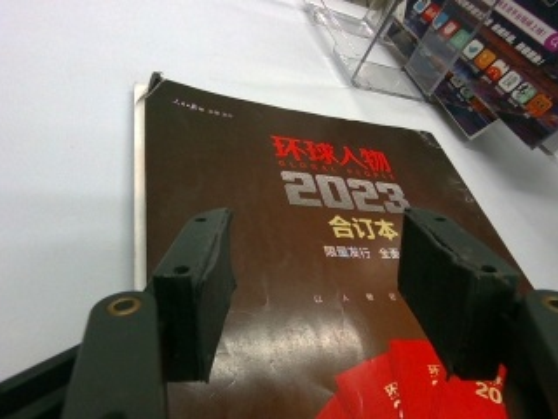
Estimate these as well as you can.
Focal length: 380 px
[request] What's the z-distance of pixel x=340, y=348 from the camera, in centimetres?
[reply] 14.3cm
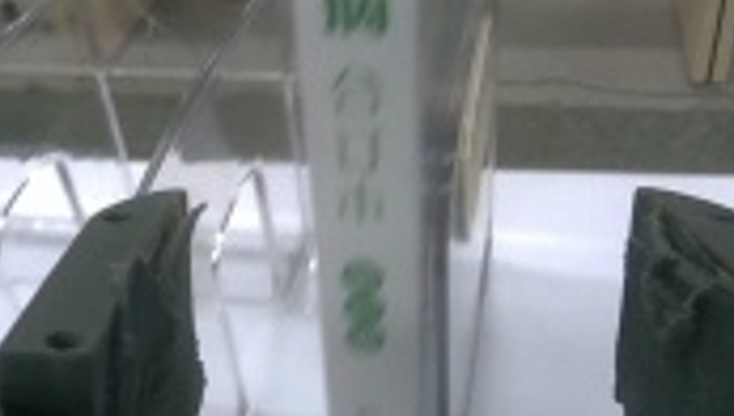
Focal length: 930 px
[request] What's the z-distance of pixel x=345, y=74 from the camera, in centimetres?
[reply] 12.5cm
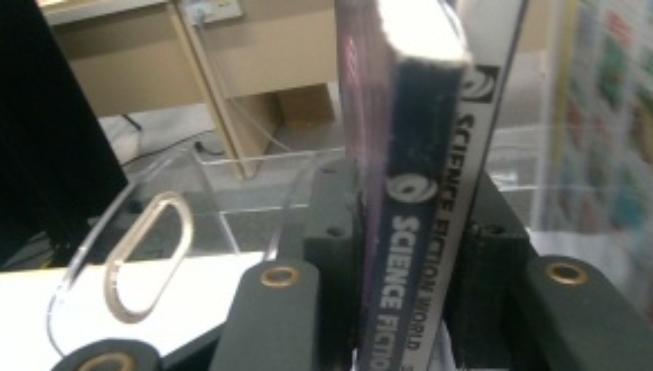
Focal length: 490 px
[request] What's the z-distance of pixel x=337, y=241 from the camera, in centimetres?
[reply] 7.7cm
